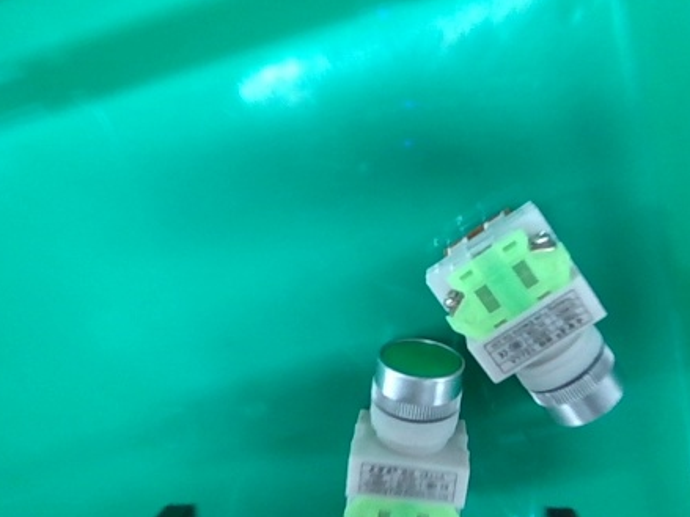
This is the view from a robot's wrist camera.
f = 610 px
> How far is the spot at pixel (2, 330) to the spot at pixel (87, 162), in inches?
Looks like 2.7 inches.
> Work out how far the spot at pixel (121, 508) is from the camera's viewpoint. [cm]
Depth: 23.0 centimeters.
